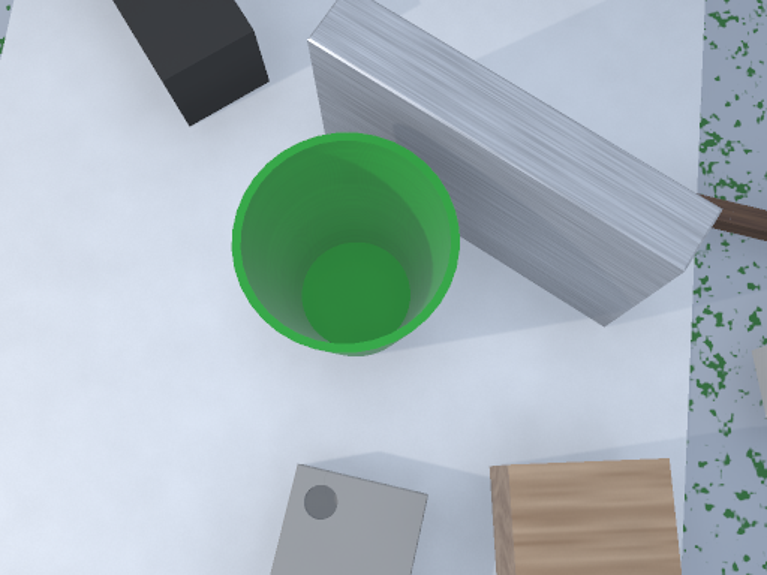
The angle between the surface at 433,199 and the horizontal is 82°.
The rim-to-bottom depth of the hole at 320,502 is 0.8 cm.
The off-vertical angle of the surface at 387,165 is 7°.
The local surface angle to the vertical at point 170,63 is 90°.
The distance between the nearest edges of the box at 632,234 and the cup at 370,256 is 1.0 cm.
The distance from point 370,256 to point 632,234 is 13.4 cm.
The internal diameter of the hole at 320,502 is 1.3 cm.
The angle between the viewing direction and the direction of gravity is 12°.
